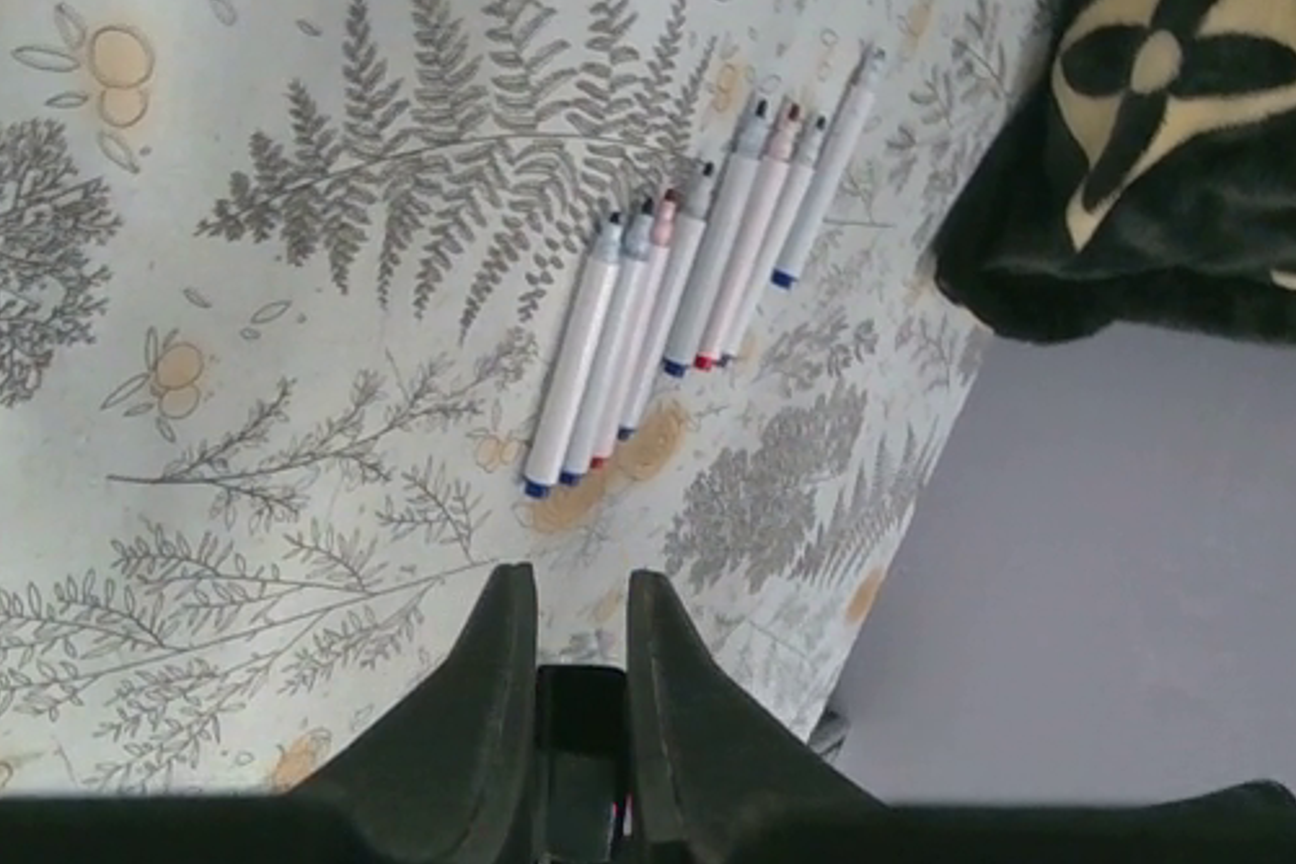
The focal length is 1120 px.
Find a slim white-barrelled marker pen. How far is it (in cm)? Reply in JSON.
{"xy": [681, 345], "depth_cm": 35.2}
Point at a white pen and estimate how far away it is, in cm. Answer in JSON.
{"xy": [598, 275], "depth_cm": 30.2}
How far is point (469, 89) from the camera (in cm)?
24.3
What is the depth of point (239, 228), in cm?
21.3
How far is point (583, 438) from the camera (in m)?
0.328
